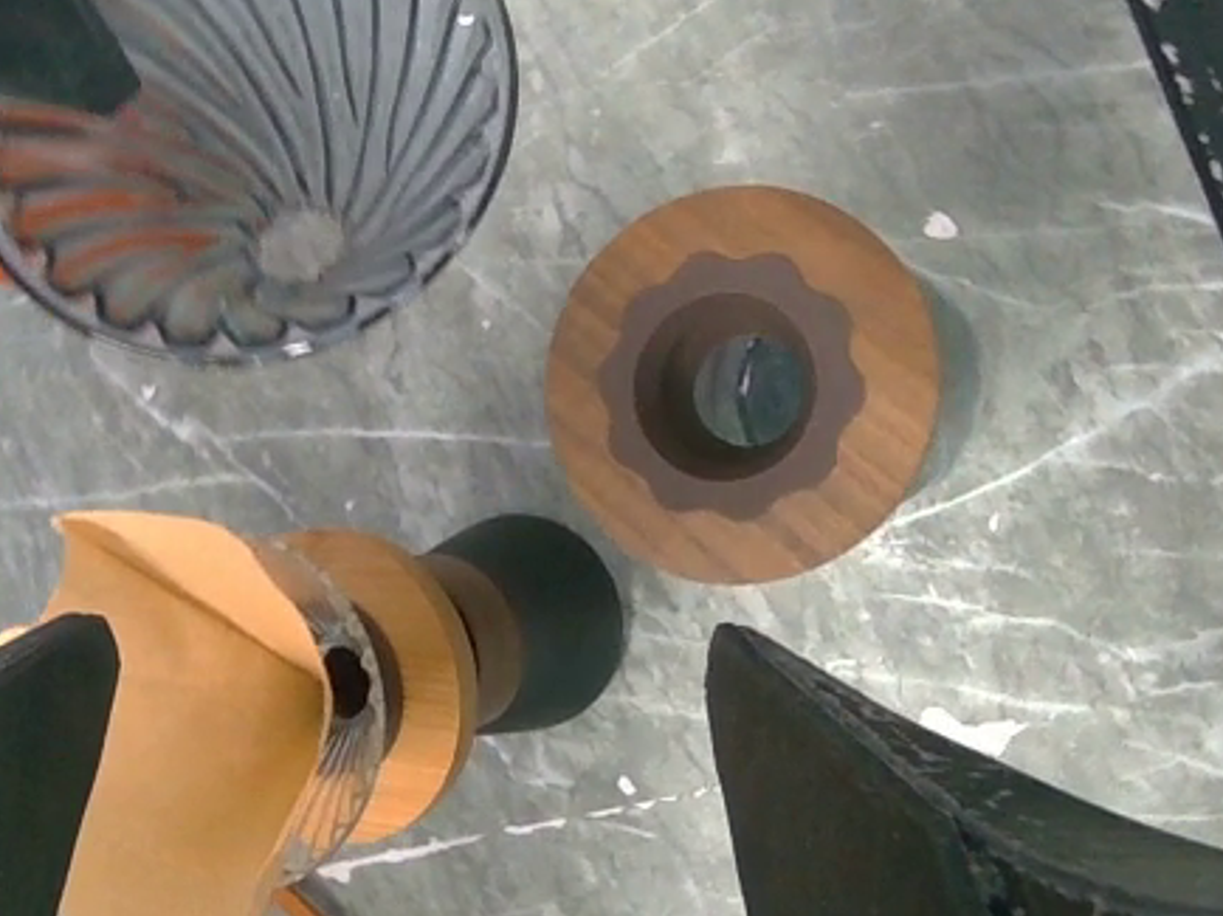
Checking the round wooden collar at (714, 269) against the brown paper coffee filter at (218, 722), the farther from the camera turns out to be the brown paper coffee filter.
To grasp the round wooden collar at (714, 269), the gripper must open about 97 mm.
